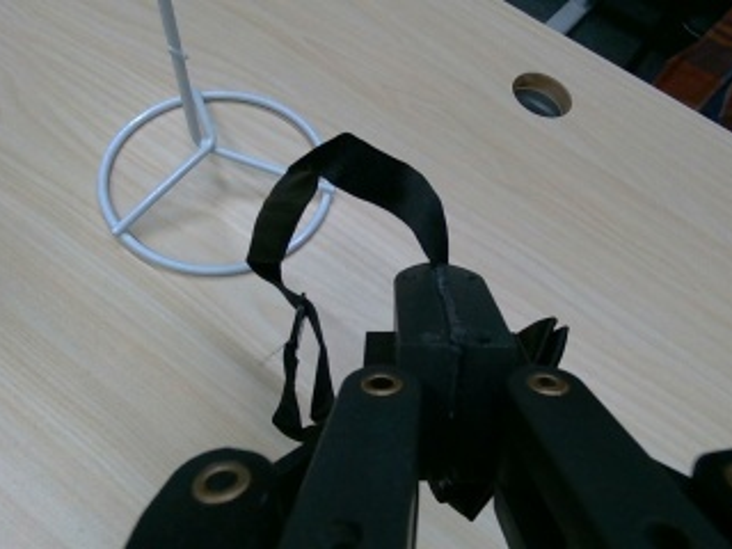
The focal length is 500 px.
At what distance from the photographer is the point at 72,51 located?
0.344 meters

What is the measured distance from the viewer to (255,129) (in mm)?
333

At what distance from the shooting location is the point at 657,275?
1.050ft

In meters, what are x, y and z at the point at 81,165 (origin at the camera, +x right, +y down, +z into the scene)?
(-0.169, -0.065, 0.303)

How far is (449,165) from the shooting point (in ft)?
1.112

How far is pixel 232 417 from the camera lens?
0.248m

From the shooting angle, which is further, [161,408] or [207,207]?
[207,207]

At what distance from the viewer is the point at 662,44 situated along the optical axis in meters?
0.959

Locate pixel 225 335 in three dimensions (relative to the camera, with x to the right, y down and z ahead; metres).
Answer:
(-0.074, 0.032, 0.266)

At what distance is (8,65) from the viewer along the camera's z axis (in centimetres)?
33.1

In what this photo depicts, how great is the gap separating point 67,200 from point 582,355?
311 mm

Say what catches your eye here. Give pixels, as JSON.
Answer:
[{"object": "black strap", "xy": [364, 186]}]

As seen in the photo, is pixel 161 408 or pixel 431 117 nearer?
pixel 161 408

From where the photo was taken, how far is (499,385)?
0.080 meters

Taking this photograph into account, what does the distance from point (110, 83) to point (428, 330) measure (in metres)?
0.335

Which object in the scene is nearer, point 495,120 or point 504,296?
point 504,296

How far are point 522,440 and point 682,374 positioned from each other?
284mm
